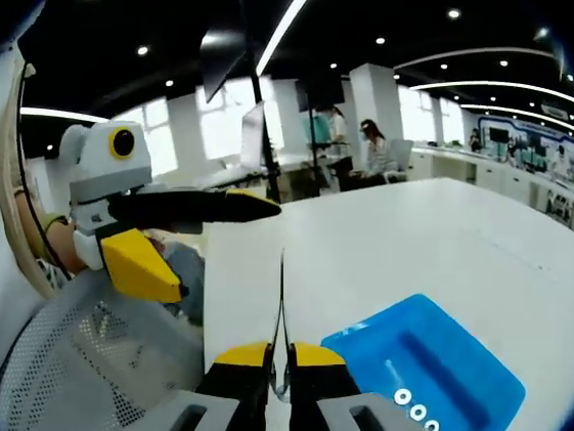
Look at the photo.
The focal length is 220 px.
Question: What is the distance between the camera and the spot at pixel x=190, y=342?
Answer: 206 mm

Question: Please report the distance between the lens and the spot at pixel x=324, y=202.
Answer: 683 mm

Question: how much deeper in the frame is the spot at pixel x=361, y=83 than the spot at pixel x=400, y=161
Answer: 1380 mm

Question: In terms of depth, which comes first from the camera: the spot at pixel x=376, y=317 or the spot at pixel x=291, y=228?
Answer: The spot at pixel x=376, y=317

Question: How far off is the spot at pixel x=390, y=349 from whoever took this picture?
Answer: 171 mm

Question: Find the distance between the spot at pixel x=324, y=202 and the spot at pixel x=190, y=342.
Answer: 565 mm

